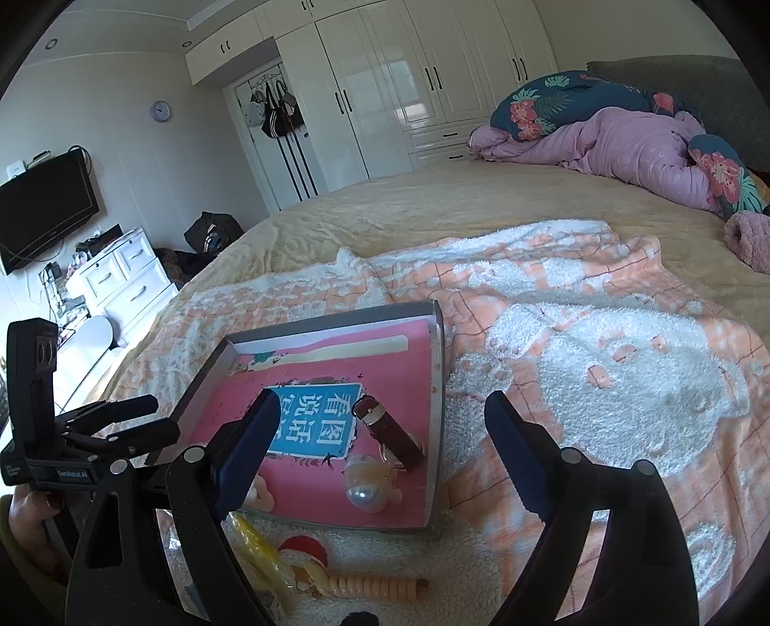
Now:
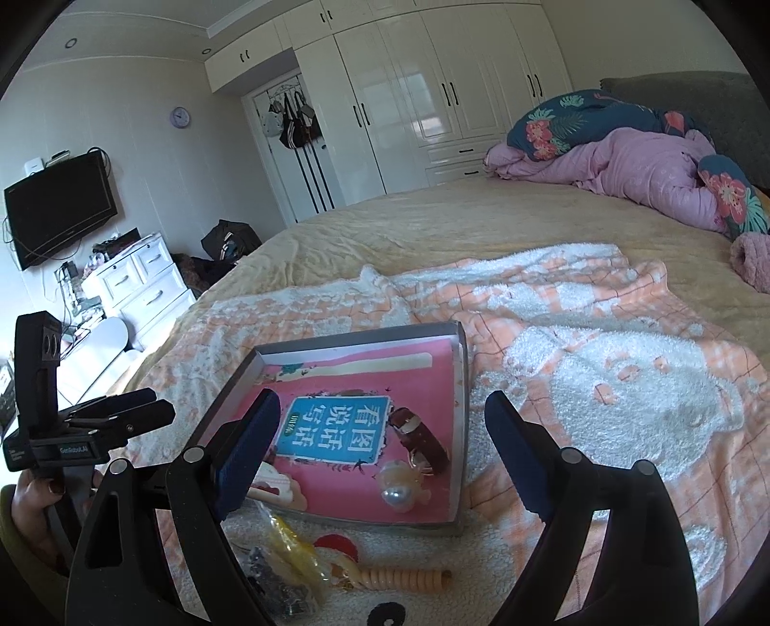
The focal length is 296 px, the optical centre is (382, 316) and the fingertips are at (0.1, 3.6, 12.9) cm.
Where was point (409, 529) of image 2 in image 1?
[377, 534]
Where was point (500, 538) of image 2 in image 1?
[483, 543]
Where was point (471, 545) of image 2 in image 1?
[450, 551]
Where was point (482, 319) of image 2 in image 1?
[461, 297]
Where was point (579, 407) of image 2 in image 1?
[571, 392]
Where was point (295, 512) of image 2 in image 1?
[259, 512]
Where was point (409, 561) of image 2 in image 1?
[381, 567]
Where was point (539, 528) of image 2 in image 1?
[530, 531]
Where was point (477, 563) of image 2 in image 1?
[457, 571]
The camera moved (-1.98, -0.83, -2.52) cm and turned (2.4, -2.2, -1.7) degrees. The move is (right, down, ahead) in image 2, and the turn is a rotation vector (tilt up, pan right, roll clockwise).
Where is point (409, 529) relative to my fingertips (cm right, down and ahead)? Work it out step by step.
Match in image 1: (377, 534)
Lens distortion: too large to triangulate
Estimated depth ~ 16.4 cm
Right of the camera ~ 1.8 cm
Down from the camera ~ 14.6 cm
Offset = (right, down, depth) - fingertips = (1.8, 14.6, 16.4) - (0.1, 3.6, 12.9) = (1.7, 11.0, 3.5) cm
Between the fingers? no
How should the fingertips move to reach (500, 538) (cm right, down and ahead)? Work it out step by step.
Match in image 1: (483, 543)
Lens distortion: too large to triangulate
Estimated depth ~ 15.2 cm
Right of the camera ~ 8.3 cm
Down from the camera ~ 15.5 cm
Offset = (right, down, depth) - fingertips = (8.3, 15.5, 15.2) - (0.1, 3.6, 12.9) = (8.2, 11.9, 2.3) cm
Between the fingers? no
